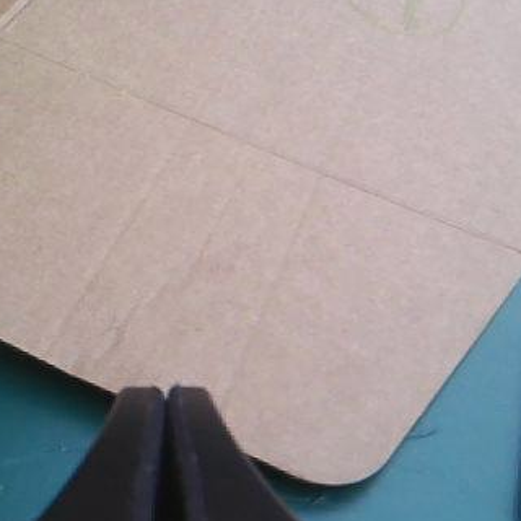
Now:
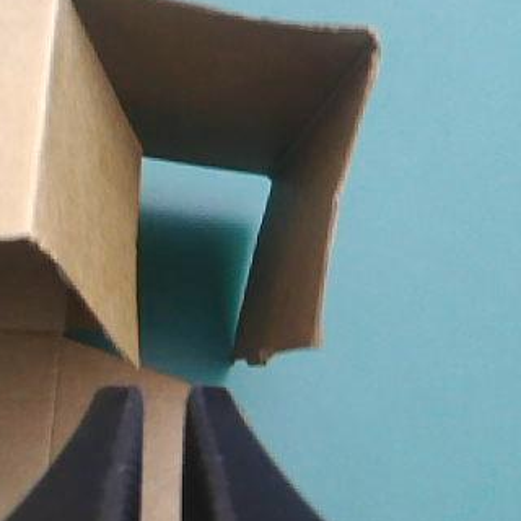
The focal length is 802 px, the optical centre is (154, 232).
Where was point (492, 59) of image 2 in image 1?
out of view
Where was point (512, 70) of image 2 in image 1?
out of view
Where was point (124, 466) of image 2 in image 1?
on the gripper
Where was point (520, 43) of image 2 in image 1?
out of view
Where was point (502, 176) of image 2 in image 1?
out of view
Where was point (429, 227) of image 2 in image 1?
out of view
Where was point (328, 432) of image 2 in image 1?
out of view
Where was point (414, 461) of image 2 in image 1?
out of view
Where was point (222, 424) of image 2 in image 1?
on the gripper
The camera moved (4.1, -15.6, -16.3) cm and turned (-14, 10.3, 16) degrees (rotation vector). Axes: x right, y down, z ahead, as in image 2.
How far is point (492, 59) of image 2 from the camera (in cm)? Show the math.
Match in image 1: out of view, so can't triangulate
Estimated depth ≈ 51.7 cm
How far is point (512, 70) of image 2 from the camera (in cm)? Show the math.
Match in image 1: out of view, so can't triangulate
Estimated depth ≈ 51.4 cm
